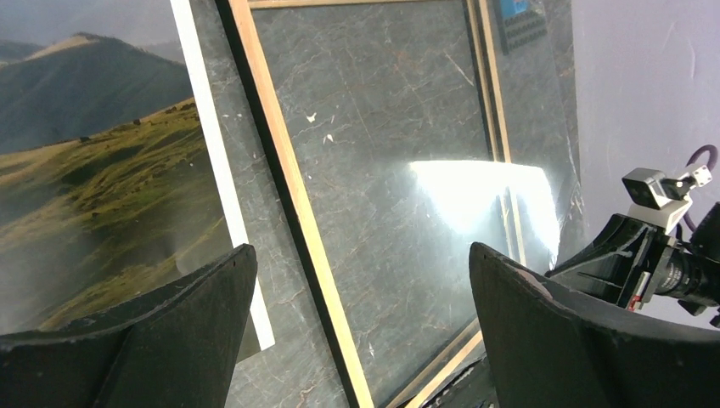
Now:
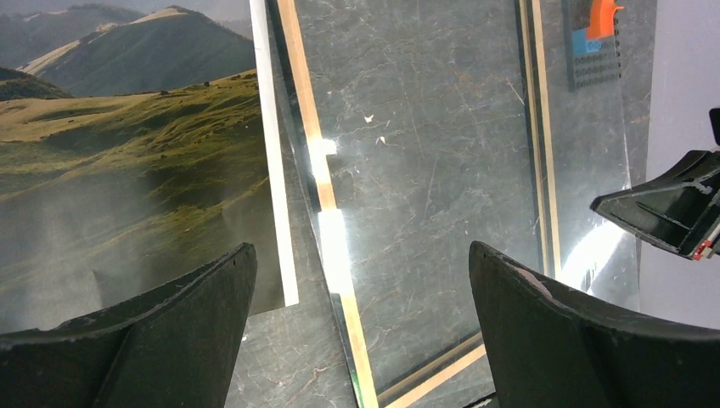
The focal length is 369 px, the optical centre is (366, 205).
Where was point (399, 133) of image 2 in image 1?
[346, 128]
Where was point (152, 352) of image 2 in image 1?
on the gripper
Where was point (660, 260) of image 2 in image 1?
[598, 201]
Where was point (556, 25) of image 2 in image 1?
out of view
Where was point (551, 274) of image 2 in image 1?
[510, 237]
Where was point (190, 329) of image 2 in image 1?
on the gripper
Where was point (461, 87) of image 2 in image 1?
[401, 68]
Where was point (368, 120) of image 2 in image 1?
[311, 119]
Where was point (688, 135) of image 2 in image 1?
[609, 82]
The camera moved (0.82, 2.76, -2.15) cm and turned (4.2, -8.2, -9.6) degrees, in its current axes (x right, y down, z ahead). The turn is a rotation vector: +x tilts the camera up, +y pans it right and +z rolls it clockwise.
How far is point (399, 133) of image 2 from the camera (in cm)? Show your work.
In image 1: (346, 128)
Lens distortion: small
Without the rotation = (346, 128) rotated by (-4.2, 8.2, 9.6) degrees = (409, 158)
Shift in y = 158 − 133 = 25 px
Pixels from centre = 158 − 205 = -47 px
Depth = (focal length × move down − pixels from centre × move ahead) / shift = (369 × 2.76 − (-47) × (-2.15)) / 25 = (1018.44 − 101.05) / 25 = 917.39 / 25 = 36.7 cm
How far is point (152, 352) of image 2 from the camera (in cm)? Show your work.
In image 1: it moves with the camera, so can't triangulate
Estimated depth ≈ 7.6 cm
